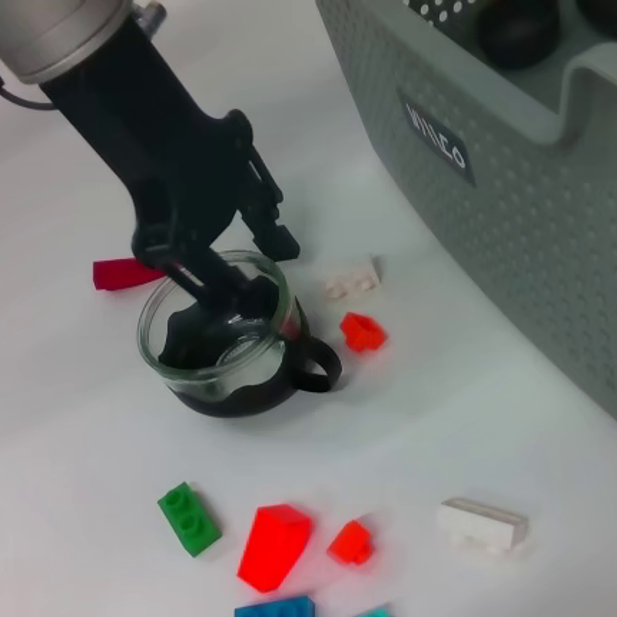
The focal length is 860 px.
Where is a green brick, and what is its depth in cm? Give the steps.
Position in the image: (195, 528)
Edges: (173, 529), (203, 510)
Apparent size = √((203 - 173)² + (529 - 510)²) = 36 px
True size ≈ 1.5 cm
Depth = focal length · true size / apparent size = 860 · 1.5 / 36 = 35.8 cm
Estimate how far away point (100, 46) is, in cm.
31.1
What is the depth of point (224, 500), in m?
0.398
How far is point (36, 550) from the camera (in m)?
0.416
